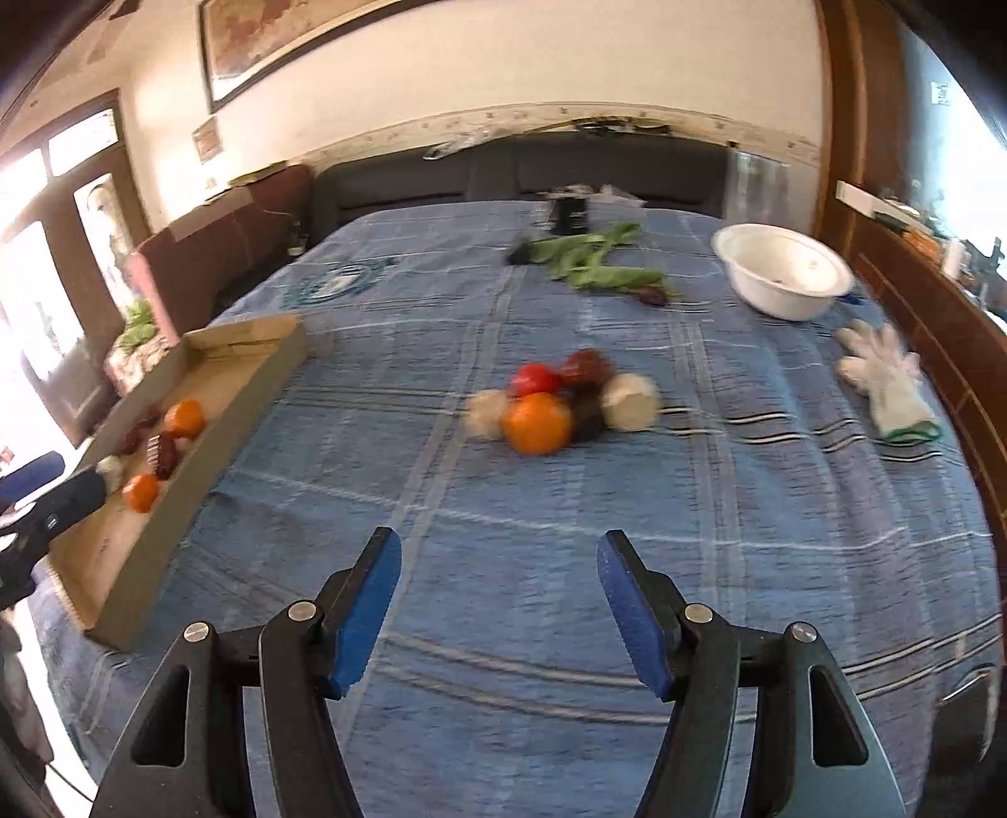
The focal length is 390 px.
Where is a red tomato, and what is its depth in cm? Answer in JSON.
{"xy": [533, 379], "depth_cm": 21.7}
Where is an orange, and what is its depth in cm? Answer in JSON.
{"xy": [536, 424], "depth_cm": 19.8}
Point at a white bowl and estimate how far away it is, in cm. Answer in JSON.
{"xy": [781, 271], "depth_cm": 31.0}
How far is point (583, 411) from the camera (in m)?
0.208
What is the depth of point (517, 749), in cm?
11.0
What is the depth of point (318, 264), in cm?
50.0
